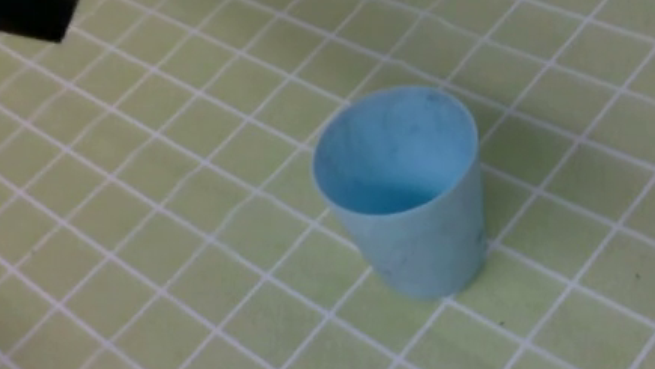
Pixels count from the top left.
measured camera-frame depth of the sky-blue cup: 47 cm.
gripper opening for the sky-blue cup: 7 cm.
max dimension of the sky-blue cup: 11 cm.
